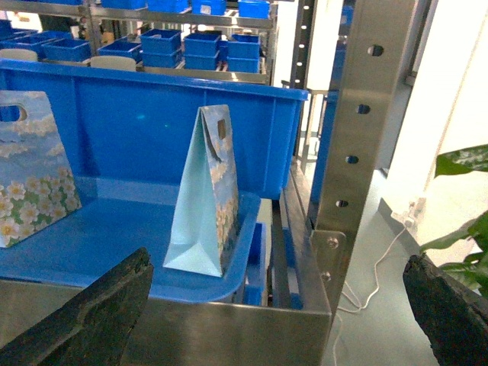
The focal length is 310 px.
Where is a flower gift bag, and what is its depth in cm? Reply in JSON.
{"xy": [34, 175], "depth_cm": 34.8}
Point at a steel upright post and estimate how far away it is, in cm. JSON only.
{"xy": [366, 137], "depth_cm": 28.8}
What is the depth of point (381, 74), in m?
0.263
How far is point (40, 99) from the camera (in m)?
0.369
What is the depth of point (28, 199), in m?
0.337
